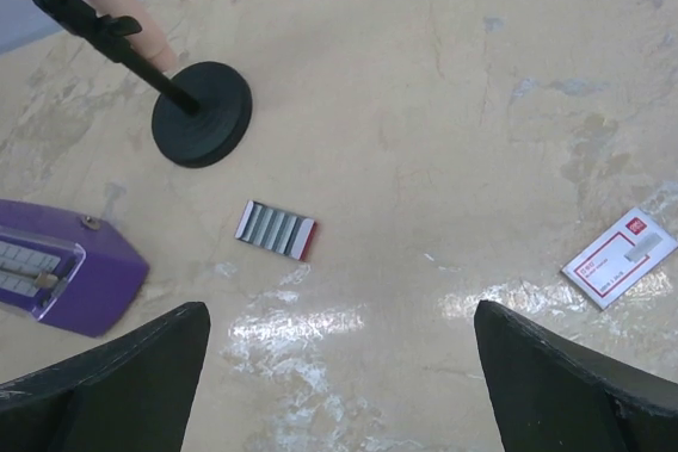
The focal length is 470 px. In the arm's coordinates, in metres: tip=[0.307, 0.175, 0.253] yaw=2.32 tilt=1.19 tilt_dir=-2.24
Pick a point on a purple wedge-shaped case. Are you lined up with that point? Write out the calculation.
Purple wedge-shaped case: pixel (54, 266)
Spot straight below the gripper: (450, 360)
Offset right in the image ≈ -0.318 m
Offset up in the image ≈ 0.080 m
Image right, in the arm's axes = (cos(yaw), sin(yaw)) = (cos(2.32), sin(2.32)) = (-0.681, 0.732)
Image up, in the arm's axes = (-sin(yaw), cos(yaw)) = (-0.732, -0.681)
Move = offset right × image right + offset up × image up = -0.318 × (-0.681, 0.732) + 0.080 × (-0.732, -0.681) = (0.158, -0.287) m
Target = tip + move = (0.307, 0.175) + (0.158, -0.287) = (0.465, -0.112) m
Distance to move = √(0.158² + (-0.287)²) = 0.328 m
Lined up (within 0.02 m)? 0.328 ≥ 0.02, so no
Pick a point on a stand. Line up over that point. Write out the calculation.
Stand: pixel (203, 109)
Spot straight below the gripper: (450, 360)
Offset right in the image ≈ -0.223 m
Offset up in the image ≈ 0.249 m
Image right, in the arm's axes = (cos(yaw), sin(yaw)) = (cos(2.32), sin(2.32)) = (-0.681, 0.732)
Image up, in the arm's axes = (-sin(yaw), cos(yaw)) = (-0.732, -0.681)
Move = offset right × image right + offset up × image up = -0.223 × (-0.681, 0.732) + 0.249 × (-0.732, -0.681) = (-0.030, -0.333) m
Target = tip + move = (0.307, 0.175) + (-0.030, -0.333) = (0.277, -0.158) m
Distance to move = √((-0.030)² + (-0.333)²) = 0.334 m
Lined up before the move (within 0.02 m)? 0.334 ≥ 0.02, so no
